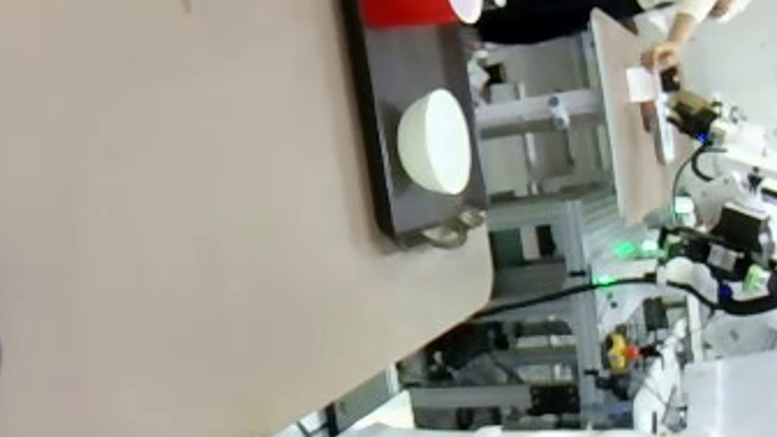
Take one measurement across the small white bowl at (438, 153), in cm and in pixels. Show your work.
Actual size ≈ 10.5 cm
Edges: (425, 96), (444, 191)
Size in pixels = √((444 − 425)² + (191 − 96)²) = 97 px
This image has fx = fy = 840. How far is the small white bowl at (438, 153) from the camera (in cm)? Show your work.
Distance from the camera = focal length × actual size / size in pixels = 840 × 10.5 / 97 = 90.9 cm
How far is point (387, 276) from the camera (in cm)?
87.7
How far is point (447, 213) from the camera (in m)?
1.02
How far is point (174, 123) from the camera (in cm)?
60.8
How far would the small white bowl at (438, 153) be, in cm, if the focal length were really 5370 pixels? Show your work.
Distance from the camera = focal length × actual size / size in pixels = 5370 × 10.5 / 97 = 581.3 cm
